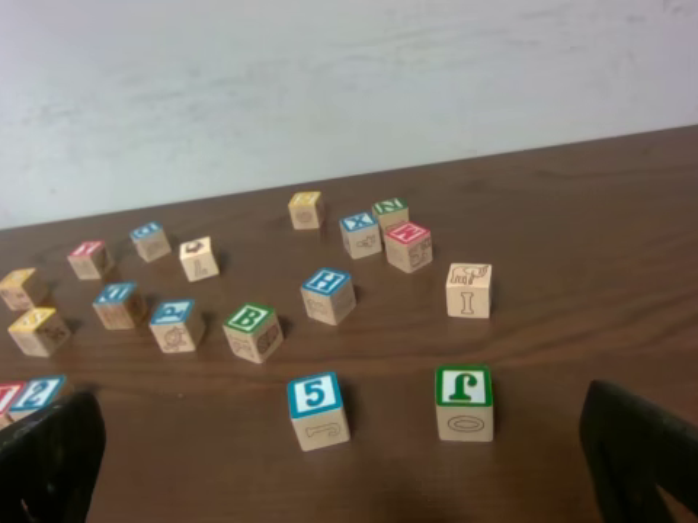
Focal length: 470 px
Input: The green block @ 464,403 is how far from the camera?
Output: Roughly 25.2 cm
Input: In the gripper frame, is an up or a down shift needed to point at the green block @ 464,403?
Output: Down
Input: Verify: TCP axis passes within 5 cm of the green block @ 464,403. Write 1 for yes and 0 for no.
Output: 0
